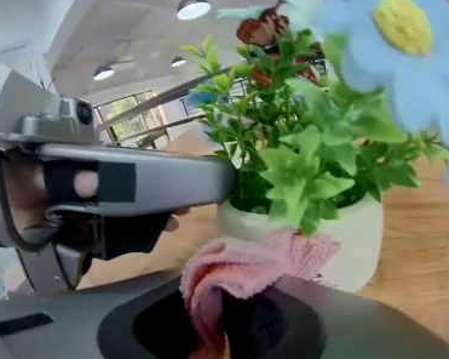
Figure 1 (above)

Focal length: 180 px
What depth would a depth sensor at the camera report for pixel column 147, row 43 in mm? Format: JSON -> {"value_mm": 4221}
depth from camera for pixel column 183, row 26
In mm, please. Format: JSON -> {"value_mm": 4047}
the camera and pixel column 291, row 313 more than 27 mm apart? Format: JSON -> {"value": true}
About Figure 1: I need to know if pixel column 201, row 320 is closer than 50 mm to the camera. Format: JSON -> {"value": false}
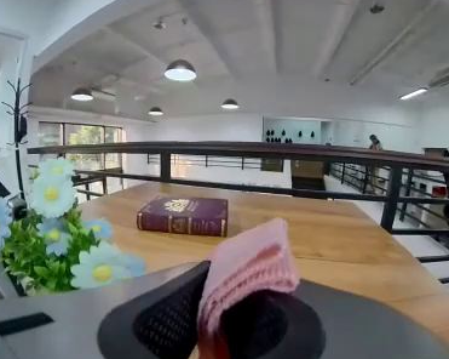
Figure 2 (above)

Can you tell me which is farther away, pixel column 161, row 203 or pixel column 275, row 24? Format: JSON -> {"value": "pixel column 275, row 24"}
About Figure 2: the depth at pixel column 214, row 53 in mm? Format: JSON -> {"value_mm": 3932}
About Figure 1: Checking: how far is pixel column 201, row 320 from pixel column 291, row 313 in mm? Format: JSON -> {"value_mm": 49}
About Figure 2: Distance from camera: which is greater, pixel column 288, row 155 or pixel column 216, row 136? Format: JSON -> {"value": "pixel column 216, row 136"}
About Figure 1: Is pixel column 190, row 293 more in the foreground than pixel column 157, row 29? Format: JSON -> {"value": true}
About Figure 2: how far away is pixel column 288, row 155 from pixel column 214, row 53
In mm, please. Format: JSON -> {"value_mm": 4292}
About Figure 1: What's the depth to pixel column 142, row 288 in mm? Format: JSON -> {"value_mm": 69}
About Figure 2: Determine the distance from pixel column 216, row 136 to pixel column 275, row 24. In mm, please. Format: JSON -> {"value_mm": 3718}
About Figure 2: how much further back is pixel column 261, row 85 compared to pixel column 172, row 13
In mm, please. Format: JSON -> {"value_mm": 2635}
